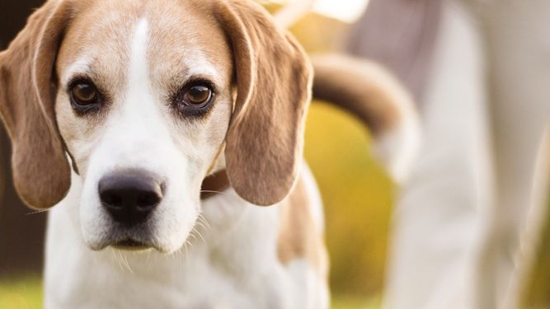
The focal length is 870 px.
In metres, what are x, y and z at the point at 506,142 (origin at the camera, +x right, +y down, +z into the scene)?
(0.98, -0.05, 3.69)

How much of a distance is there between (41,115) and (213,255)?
52 centimetres

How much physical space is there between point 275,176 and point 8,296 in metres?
4.67

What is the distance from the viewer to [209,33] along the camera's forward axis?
2003mm

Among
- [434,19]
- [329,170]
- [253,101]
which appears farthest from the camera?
[329,170]

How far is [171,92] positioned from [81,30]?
0.86 ft

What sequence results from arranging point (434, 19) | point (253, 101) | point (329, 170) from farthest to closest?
point (329, 170) > point (434, 19) > point (253, 101)

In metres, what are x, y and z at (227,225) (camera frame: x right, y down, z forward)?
(-0.12, 0.17, 2.10)

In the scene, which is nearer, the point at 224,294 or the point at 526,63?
the point at 224,294

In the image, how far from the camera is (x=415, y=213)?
3545 millimetres

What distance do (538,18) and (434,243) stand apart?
100cm

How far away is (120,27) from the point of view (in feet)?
6.31

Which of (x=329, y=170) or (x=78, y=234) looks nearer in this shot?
(x=78, y=234)

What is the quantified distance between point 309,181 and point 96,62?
915mm

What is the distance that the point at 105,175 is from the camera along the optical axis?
5.72 ft

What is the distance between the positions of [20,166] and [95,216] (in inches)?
12.9

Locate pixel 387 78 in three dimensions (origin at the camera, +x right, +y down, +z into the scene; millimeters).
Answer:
(386, -260, 3012)

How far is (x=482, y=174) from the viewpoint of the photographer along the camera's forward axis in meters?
3.50

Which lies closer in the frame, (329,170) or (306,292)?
(306,292)

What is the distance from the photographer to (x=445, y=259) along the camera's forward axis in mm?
3450

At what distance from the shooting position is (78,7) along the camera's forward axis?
2054 millimetres

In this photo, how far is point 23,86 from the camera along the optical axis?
80.2 inches

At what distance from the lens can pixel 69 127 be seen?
1.99 m
